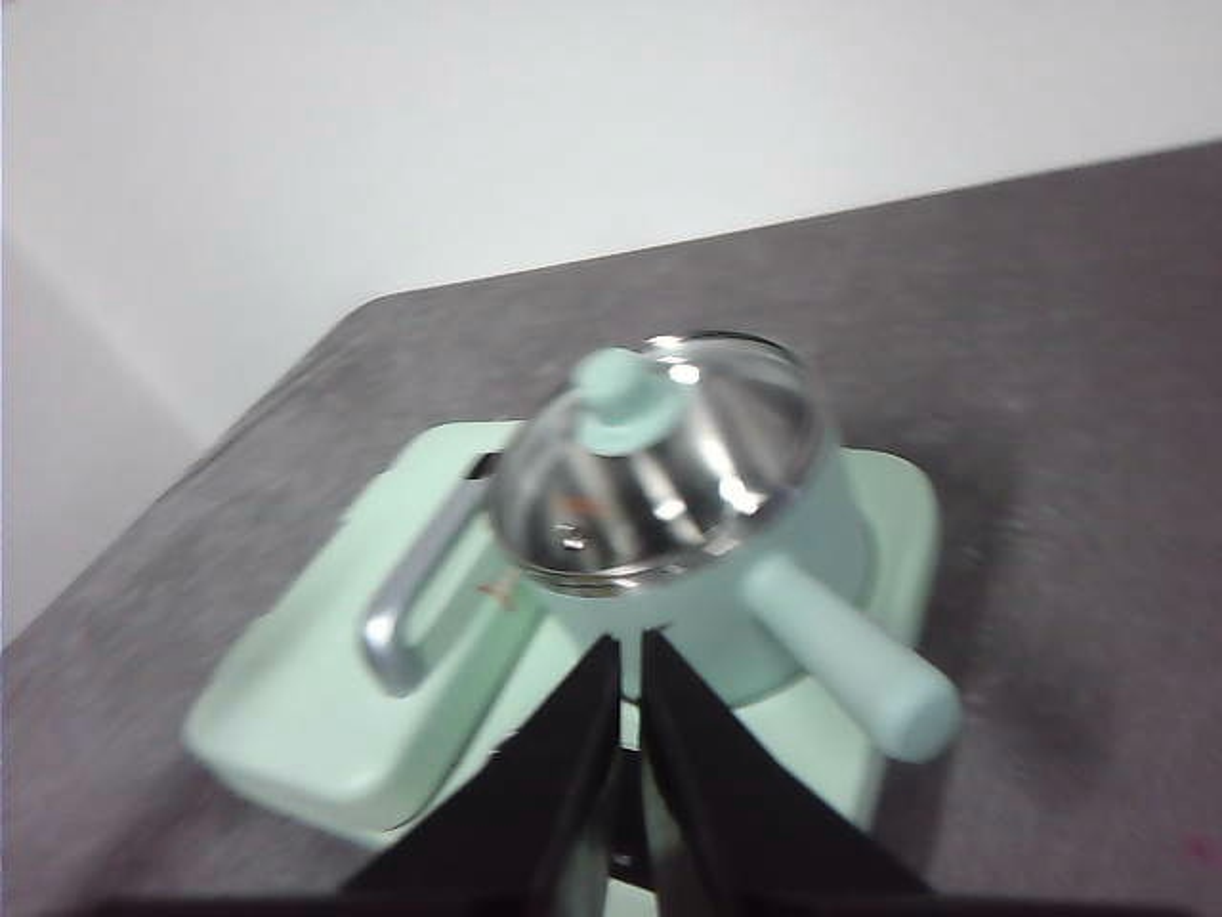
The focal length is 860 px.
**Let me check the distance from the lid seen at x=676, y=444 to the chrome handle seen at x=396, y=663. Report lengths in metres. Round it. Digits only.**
0.17

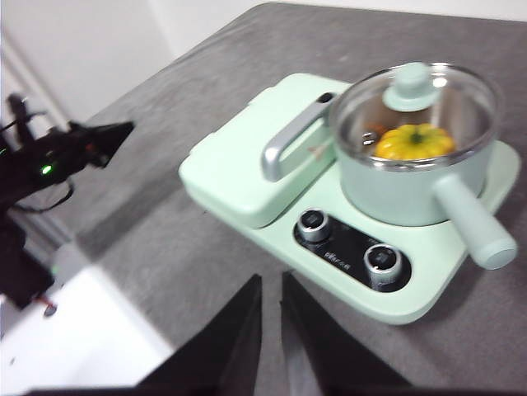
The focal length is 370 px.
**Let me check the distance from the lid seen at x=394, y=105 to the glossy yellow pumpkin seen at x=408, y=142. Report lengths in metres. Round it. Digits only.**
0.05

